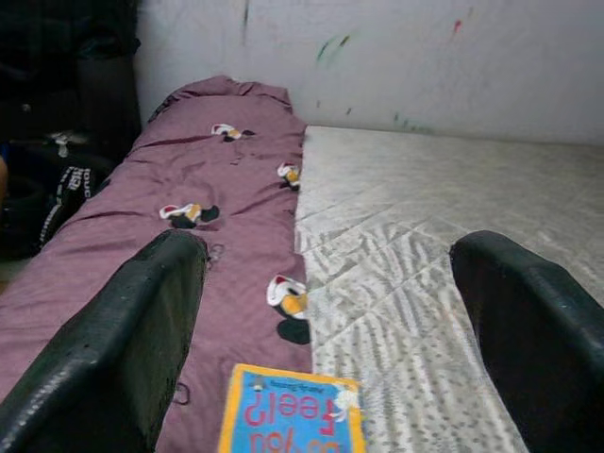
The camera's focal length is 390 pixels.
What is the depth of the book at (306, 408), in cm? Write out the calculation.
True span ≈ 15.8 cm
Endpoints: (226, 408), (358, 408)
Span in pixels = 358 − 226 = 132 px
Depth = focal length × true span / span in pixels = 390 × 15.8 / 132 = 46.7 cm
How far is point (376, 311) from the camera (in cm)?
63.7
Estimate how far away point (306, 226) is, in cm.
85.1
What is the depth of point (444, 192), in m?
1.050
